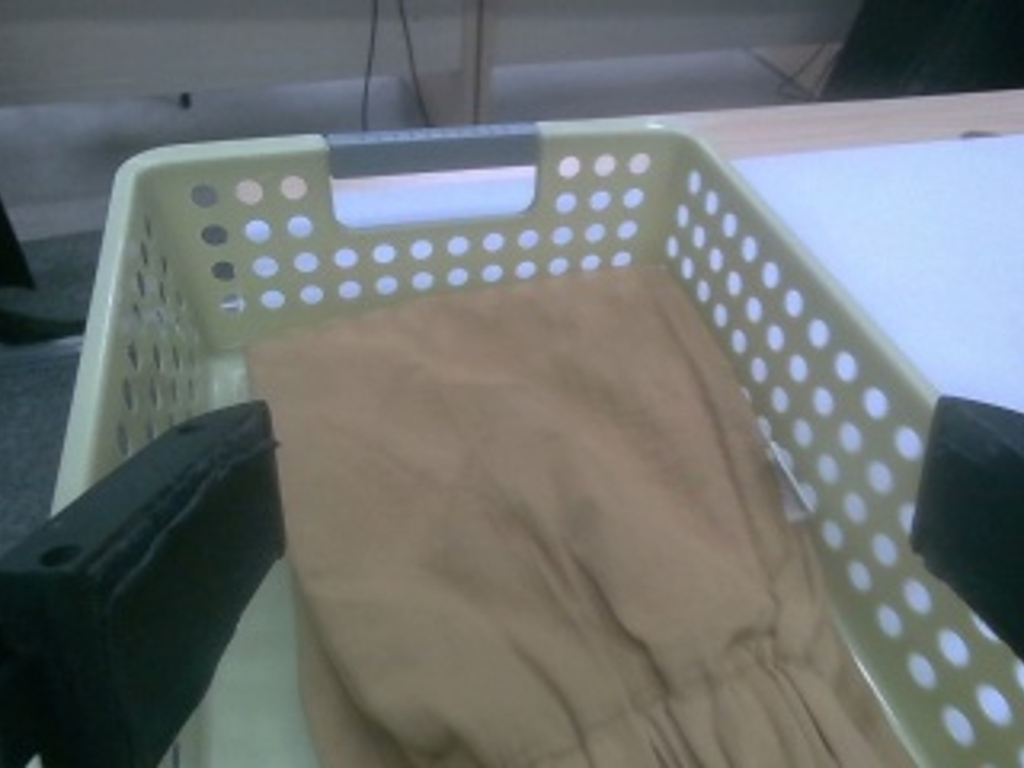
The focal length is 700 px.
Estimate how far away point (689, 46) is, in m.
1.64
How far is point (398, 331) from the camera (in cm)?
27.0
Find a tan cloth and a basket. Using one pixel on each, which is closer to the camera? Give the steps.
Tan cloth: at (568, 619), depth ≈ 18.8 cm
Basket: at (232, 264), depth ≈ 25.9 cm
Compare the depths: 18.8 < 25.9
Answer: tan cloth
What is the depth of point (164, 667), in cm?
6.8
